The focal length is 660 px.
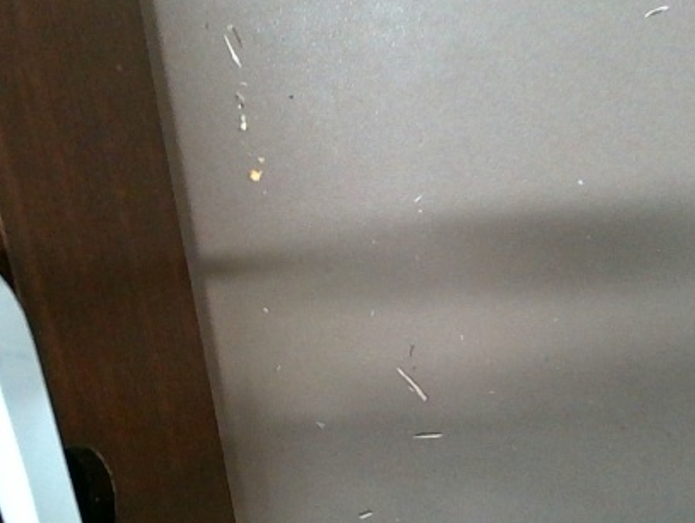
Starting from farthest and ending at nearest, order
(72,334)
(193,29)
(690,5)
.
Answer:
(193,29) > (690,5) > (72,334)

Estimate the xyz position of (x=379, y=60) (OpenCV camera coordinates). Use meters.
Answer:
(0.011, -0.069, 0.239)

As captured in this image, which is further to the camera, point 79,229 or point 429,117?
point 429,117

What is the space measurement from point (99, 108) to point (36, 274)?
0.215ft

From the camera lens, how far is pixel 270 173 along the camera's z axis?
0.830 feet

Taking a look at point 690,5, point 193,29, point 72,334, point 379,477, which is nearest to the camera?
point 72,334

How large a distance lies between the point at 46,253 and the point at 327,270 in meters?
0.12

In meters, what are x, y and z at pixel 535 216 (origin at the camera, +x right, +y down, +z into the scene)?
(0.066, -0.015, 0.242)

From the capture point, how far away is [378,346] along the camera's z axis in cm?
26.2

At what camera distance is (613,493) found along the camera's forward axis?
0.26 meters

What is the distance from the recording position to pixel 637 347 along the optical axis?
24.7 cm

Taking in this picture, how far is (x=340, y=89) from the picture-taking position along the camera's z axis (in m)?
0.24

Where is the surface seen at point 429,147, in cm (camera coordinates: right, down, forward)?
(2.9, -4.0, 24.3)

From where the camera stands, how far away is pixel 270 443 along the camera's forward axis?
0.28 m

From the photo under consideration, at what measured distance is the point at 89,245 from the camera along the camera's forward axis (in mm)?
187

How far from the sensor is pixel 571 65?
23.1 cm

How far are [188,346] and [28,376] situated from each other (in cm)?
14.0

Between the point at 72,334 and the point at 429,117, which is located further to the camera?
the point at 429,117

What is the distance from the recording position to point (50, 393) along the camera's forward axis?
15.9 centimetres

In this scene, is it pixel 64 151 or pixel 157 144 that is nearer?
pixel 64 151

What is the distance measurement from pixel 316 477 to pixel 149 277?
117 mm

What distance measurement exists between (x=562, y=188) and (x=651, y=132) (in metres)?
0.03

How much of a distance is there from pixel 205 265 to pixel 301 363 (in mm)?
55
